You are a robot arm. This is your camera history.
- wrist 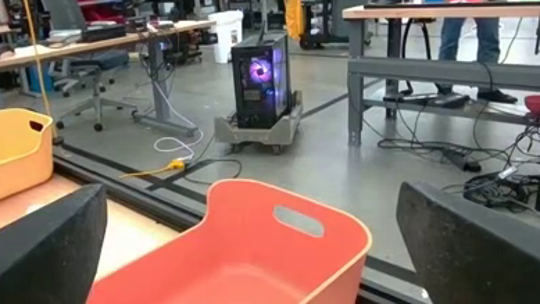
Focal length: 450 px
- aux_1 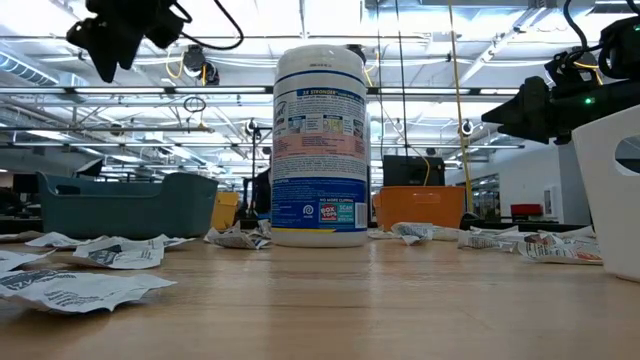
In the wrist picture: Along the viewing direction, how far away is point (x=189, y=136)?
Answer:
About 2.90 meters
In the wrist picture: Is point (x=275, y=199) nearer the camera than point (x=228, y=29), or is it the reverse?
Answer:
Point (x=275, y=199)
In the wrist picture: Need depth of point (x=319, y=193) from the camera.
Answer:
About 2.16 meters
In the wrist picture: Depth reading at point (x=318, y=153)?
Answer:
About 2.57 meters
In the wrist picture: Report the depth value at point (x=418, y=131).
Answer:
About 2.78 meters
